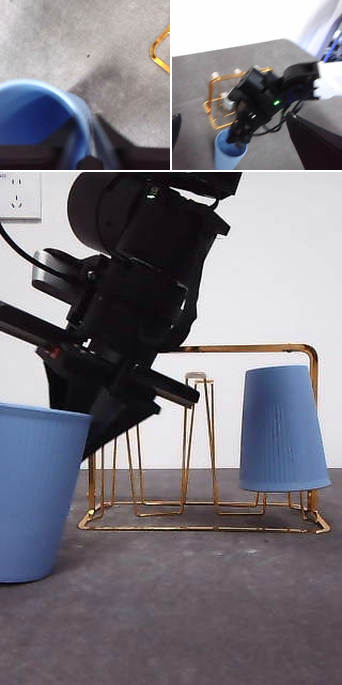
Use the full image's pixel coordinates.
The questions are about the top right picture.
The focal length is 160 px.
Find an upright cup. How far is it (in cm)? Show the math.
Pixel: (228, 157)
Edges: (214, 143), (238, 162)
Size in the image = √((238 − 214)² + (162 − 143)²) = 31 px
True size ≈ 7.5 cm
Distance from the camera = focal length × true size / size in the image = 160 × 7.5 / 31 = 38.7 cm
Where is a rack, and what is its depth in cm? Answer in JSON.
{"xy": [215, 106], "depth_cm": 62.4}
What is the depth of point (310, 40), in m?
1.354
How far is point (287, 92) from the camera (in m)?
0.308
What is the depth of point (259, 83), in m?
0.321
